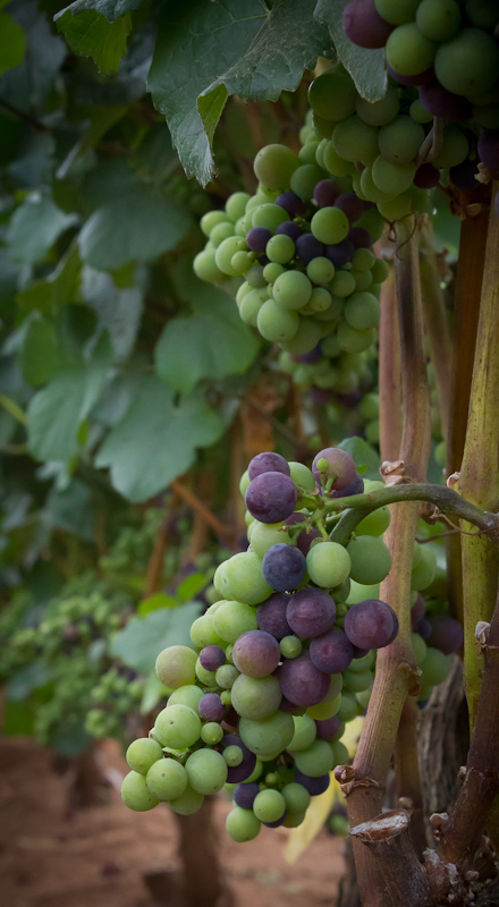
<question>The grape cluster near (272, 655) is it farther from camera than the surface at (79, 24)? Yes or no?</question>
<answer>no</answer>
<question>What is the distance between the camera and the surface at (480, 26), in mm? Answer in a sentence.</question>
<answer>The camera's distance to the surface at (480, 26) comes out to 247 mm.</answer>
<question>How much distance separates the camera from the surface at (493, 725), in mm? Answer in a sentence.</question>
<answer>Measured from the camera, the surface at (493, 725) is 276 mm away.</answer>
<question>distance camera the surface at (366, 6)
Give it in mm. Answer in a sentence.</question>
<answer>The camera is separated from the surface at (366, 6) by 257 mm.</answer>
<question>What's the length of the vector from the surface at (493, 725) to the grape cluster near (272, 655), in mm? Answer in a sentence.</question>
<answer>Taking depth into account, the surface at (493, 725) and the grape cluster near (272, 655) are 68 mm apart.</answer>
